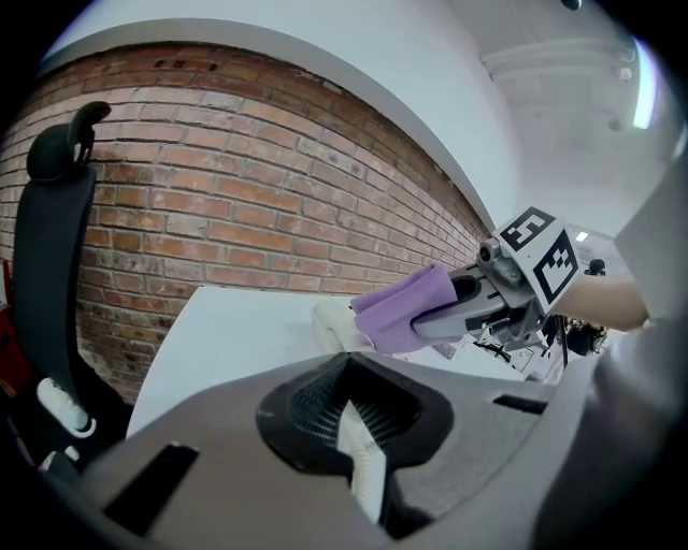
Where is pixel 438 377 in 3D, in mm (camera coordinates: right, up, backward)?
(43, -48, -62)

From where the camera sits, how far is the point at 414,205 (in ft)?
2.218

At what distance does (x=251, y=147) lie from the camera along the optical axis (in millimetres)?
330

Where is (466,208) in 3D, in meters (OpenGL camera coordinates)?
(0.841, 0.455, -0.937)

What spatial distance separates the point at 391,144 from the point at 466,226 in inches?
33.97

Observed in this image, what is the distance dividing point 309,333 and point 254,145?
50.2 centimetres

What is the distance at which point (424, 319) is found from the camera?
0.170m

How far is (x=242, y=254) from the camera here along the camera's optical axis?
0.408 meters

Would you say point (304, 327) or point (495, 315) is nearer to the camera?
point (495, 315)

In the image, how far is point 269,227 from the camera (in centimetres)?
42.4

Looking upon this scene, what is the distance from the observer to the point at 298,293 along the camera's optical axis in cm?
53.0

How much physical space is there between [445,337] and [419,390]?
15.3 centimetres

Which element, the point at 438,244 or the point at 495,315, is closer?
the point at 495,315

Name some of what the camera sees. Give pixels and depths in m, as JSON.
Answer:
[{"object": "cloth", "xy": [404, 309], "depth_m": 0.171}, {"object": "phone", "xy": [330, 323], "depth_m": 0.258}]

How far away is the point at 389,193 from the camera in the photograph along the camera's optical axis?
590 mm

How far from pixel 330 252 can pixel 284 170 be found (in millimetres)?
292

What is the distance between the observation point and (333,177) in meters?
0.468

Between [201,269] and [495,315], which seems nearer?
[495,315]
